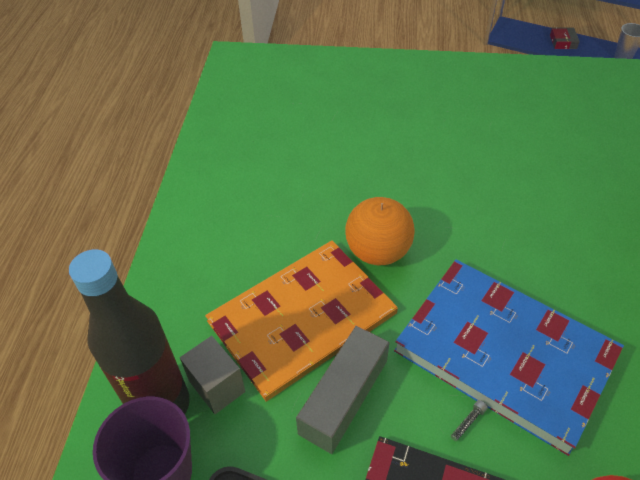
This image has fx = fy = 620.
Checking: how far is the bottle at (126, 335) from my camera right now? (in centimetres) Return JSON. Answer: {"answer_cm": 49.3}
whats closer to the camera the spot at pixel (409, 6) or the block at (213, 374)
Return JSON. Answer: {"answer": "block at (213, 374)"}
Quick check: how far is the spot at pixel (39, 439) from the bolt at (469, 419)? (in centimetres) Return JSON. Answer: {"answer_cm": 99.2}
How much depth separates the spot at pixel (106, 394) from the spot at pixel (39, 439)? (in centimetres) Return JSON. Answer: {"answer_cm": 62.0}
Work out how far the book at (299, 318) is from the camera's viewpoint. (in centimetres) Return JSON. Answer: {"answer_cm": 67.6}
